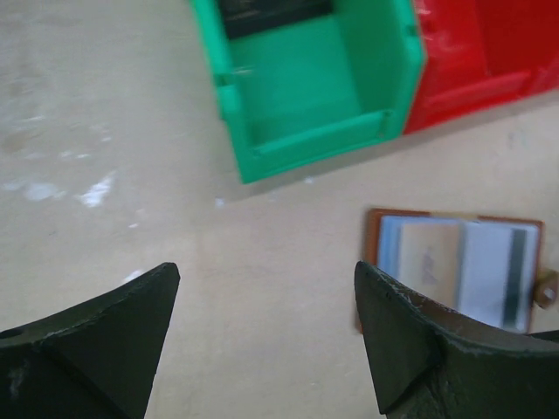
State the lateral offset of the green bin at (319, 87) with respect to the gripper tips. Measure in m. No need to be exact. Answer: It comes to 0.04 m to the right.
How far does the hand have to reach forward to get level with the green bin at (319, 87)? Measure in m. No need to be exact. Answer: The green bin at (319, 87) is 0.17 m ahead.
